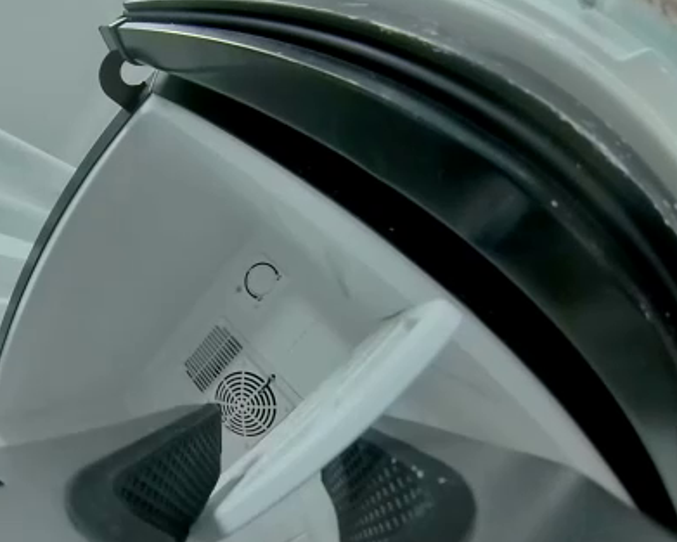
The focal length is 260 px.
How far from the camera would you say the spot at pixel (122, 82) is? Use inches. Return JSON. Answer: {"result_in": 4}
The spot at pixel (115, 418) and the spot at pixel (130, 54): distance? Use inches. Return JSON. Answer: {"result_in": 17}
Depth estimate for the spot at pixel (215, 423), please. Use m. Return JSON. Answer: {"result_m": 0.09}
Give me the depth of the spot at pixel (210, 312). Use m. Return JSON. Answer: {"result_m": 0.30}
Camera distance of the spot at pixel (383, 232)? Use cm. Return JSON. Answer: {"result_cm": 9}
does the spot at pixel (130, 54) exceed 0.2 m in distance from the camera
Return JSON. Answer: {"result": false}
